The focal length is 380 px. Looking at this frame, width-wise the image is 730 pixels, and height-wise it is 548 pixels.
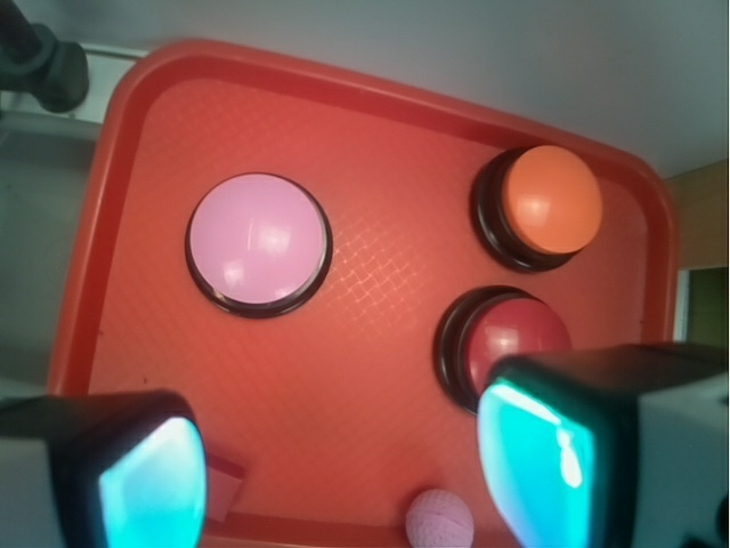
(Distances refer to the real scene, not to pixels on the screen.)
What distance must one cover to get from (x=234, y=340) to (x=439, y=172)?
173mm

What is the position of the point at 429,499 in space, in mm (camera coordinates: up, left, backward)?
(-134, -50, -224)

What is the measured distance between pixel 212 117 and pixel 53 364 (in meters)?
0.171

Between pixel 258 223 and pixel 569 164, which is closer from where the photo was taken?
pixel 258 223

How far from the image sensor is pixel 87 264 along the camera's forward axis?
0.200 m

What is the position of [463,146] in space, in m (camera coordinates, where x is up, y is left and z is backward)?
(0.092, -0.081, -0.259)

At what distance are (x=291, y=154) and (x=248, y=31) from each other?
7.6 centimetres

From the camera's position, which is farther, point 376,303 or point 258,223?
point 376,303

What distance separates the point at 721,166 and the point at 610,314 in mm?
143

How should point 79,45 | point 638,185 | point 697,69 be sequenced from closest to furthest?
point 697,69, point 79,45, point 638,185

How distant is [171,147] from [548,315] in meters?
0.253

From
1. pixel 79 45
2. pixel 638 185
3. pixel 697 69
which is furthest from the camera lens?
pixel 638 185

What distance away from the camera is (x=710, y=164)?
260 millimetres

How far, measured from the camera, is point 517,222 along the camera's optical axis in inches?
9.10

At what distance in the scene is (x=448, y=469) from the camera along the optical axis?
0.244 m

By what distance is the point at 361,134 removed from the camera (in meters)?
0.247

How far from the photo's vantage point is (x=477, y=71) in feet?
0.749

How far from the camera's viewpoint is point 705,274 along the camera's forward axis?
0.289m

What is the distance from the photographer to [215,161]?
230 millimetres

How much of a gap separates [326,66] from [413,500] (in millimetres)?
284

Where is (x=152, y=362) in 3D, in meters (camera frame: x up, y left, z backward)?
(-0.049, 0.115, -0.217)

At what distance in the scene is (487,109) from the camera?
25.3 cm

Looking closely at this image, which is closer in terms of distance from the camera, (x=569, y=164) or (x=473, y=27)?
(x=473, y=27)
